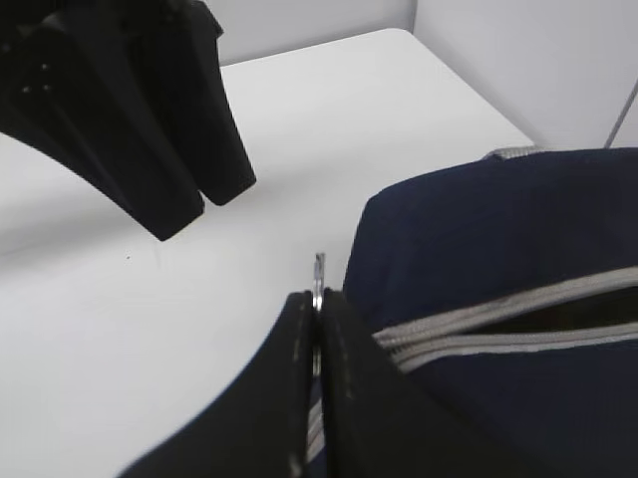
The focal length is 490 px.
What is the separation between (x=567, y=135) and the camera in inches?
21.76

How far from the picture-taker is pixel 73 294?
0.458 meters

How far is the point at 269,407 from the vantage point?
0.071 meters

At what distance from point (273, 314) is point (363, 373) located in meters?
0.356

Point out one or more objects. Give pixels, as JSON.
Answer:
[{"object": "bag", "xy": [497, 299]}, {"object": "ring", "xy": [317, 274]}]

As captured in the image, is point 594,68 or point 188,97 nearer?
point 188,97

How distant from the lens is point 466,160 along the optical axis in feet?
1.846

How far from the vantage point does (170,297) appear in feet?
1.474

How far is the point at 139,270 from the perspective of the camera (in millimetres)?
474

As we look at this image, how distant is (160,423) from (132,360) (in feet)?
0.210

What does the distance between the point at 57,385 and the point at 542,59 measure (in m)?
0.587

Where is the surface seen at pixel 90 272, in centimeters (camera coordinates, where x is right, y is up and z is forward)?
(-22.3, -4.9, 47.6)

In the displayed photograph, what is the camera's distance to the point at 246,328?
1.379ft

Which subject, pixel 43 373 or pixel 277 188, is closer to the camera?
pixel 43 373

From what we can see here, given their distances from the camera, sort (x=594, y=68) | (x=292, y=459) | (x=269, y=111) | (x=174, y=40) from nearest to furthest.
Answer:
(x=292, y=459)
(x=174, y=40)
(x=594, y=68)
(x=269, y=111)

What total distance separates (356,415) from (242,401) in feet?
0.056

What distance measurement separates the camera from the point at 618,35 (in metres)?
0.459

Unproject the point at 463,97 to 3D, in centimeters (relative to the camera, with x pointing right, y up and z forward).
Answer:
(18.8, 16.6, 65.4)
